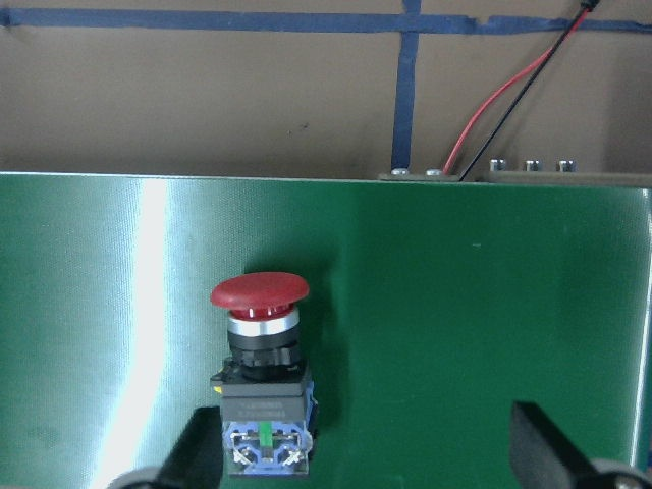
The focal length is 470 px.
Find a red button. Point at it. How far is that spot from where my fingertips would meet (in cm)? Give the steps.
Where the fingertips would meet: pixel (362, 415), depth ≈ 16.0 cm
Red button: pixel (263, 294), depth ≈ 18.7 cm
Forward = object depth − fingertip depth = 18.7 − 16.0 = 2.7 cm
Right of the fingertips ≈ -3.7 cm
Down from the fingertips ≈ -3.8 cm
Straight-line distance = √(forward² + right² + down²) = √(2.7² + (-3.7)² + (-3.8)²) = 6.0 cm
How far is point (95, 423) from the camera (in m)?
0.223
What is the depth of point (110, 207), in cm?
21.1
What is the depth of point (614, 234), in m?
0.196
